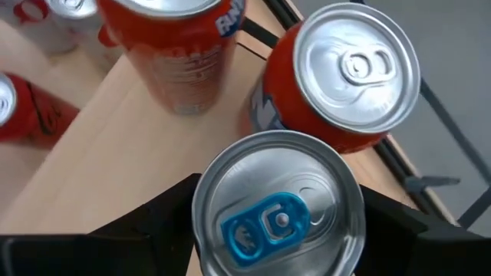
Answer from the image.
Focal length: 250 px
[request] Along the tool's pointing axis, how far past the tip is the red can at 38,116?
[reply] about 0.13 m
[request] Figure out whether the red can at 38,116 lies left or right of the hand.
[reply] left
